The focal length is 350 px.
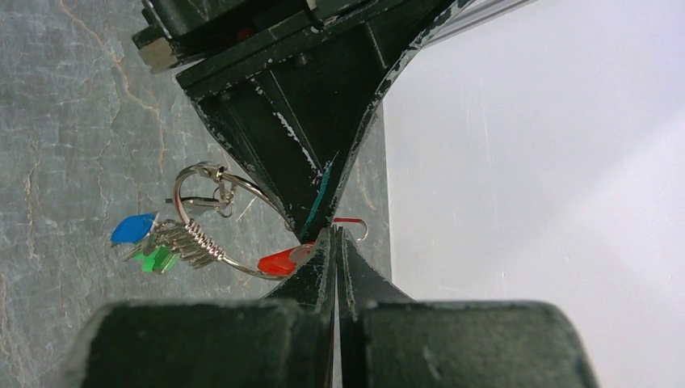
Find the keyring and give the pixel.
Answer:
[203, 170]

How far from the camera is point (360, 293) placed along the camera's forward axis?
0.081 meters

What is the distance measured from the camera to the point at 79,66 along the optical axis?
36.3cm

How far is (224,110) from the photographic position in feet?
0.400

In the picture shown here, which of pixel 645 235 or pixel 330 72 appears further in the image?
pixel 645 235

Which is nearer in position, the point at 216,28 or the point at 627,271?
the point at 216,28

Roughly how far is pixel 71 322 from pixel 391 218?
61.8cm

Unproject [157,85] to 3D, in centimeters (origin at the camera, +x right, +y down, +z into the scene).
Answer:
(-22.6, -13.5, 42.5)

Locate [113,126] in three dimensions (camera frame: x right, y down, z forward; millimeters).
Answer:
(-251, -75, 380)

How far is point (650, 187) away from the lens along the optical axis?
0.544m

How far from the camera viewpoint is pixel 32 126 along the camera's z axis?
0.326 meters

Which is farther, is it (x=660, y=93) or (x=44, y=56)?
(x=660, y=93)

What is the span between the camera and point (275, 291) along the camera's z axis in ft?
0.276

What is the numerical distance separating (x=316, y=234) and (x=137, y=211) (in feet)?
1.048

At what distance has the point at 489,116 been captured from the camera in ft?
2.339

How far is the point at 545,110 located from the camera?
649mm

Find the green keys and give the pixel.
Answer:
(158, 260)

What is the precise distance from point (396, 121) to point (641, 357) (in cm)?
62.1

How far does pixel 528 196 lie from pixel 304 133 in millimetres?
634

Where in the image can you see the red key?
(280, 263)
